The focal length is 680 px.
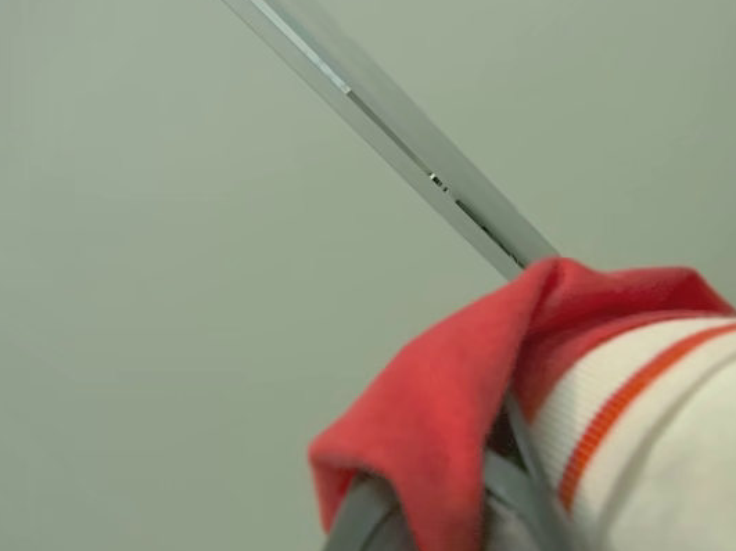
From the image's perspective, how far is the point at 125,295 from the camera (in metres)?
0.538

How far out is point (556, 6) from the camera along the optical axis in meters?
0.920

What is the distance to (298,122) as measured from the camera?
2.215ft

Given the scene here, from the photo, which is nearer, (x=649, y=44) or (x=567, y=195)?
(x=567, y=195)

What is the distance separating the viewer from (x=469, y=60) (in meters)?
0.812

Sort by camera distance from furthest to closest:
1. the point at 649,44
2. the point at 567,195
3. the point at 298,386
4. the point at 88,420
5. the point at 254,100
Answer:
the point at 649,44, the point at 567,195, the point at 254,100, the point at 298,386, the point at 88,420

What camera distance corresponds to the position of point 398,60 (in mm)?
765

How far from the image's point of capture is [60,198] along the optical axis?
0.545 metres

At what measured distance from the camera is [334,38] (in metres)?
0.730

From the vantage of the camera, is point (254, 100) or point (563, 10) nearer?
point (254, 100)

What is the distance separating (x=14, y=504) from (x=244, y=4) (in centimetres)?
50.1

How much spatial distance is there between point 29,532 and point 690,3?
3.779 ft

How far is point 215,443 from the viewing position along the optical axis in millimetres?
527

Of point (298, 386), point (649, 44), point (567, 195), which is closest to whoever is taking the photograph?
point (298, 386)

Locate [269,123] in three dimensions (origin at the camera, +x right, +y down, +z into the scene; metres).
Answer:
(-0.090, -0.142, 0.659)

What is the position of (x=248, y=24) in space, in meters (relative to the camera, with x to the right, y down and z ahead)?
(-0.114, -0.245, 0.692)

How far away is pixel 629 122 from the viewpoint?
2.964 ft

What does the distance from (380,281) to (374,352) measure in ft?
0.241

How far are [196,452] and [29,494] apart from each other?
114mm

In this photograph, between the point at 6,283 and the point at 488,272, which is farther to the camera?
the point at 488,272

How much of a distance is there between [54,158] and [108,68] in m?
0.102

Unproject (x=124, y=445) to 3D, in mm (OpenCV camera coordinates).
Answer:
(-176, 124, 497)

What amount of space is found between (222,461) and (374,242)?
25.6 centimetres
